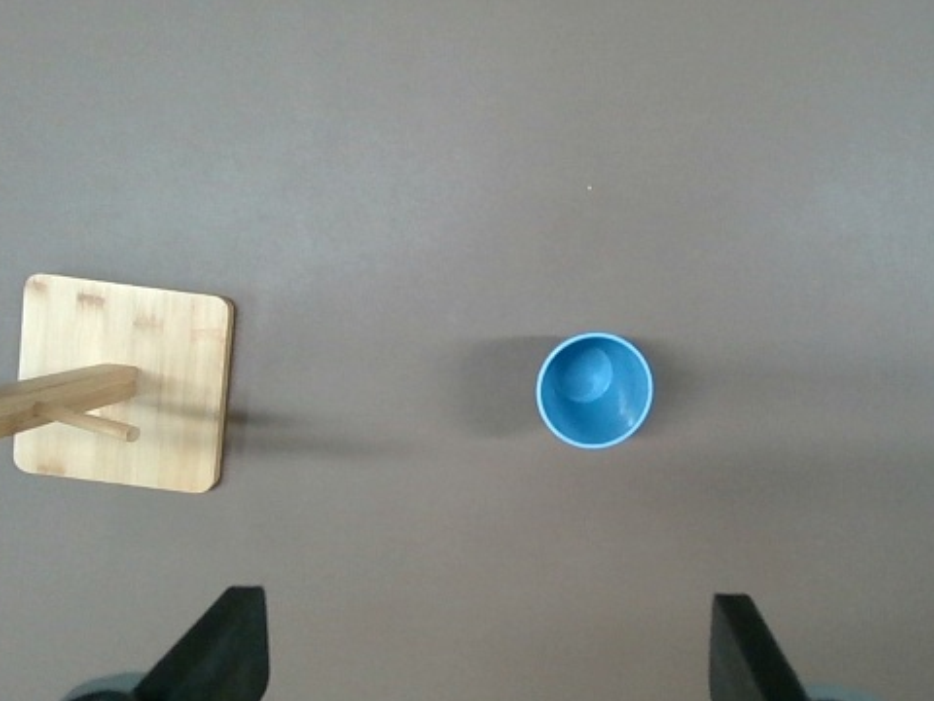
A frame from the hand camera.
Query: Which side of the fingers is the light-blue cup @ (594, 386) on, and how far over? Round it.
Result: right: 6 cm
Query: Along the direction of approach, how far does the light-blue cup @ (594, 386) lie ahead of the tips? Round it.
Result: roughly 45 cm
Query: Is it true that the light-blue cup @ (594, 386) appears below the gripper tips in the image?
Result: no
